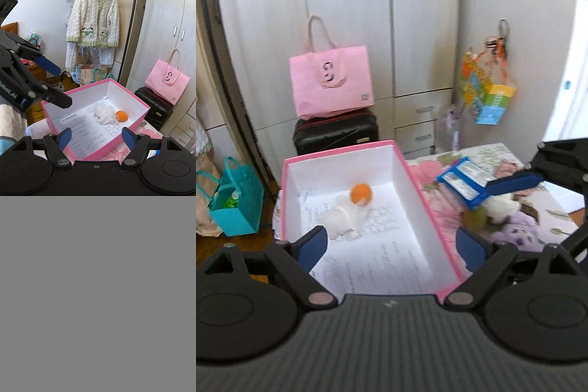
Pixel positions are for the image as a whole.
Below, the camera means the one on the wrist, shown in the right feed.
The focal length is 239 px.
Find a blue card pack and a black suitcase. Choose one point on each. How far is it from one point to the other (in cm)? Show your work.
Blue card pack: at (465, 181), depth: about 44.1 cm
Black suitcase: at (335, 133), depth: about 93.0 cm
Gap in the image plane: about 40.2 cm
Depth gap = 93.0 - 44.1 = 48.9 cm
Straight-line distance = sqrt(gap in the image plane^2 + depth gap^2) = sqrt(40.2^2 + 48.9^2) = 63.3 cm
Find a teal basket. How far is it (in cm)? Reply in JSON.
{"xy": [239, 200], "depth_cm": 87.5}
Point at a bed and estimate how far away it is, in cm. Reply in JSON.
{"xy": [556, 216], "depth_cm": 43.1}
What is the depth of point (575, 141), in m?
0.159
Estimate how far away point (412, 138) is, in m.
1.398
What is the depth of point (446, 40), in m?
1.043
